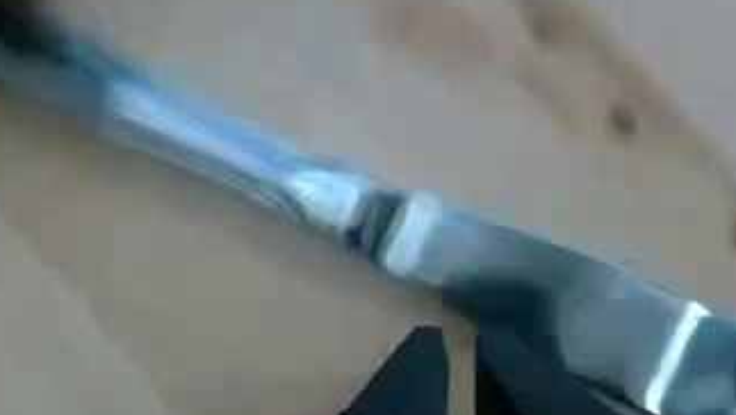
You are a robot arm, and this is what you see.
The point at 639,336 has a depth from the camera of 0.109 metres.
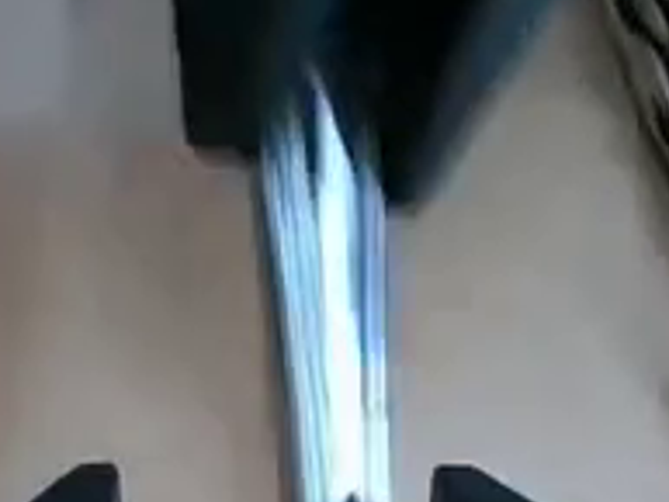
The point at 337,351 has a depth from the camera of 0.137 metres.
